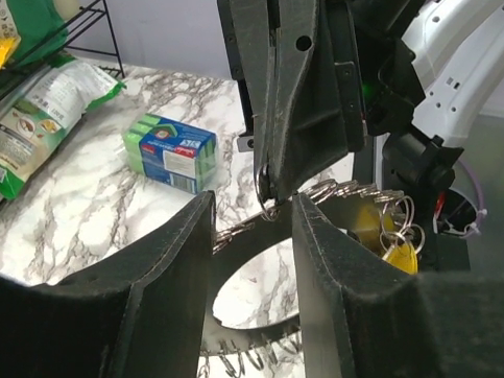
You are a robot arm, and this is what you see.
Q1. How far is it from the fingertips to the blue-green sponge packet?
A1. 432 mm.

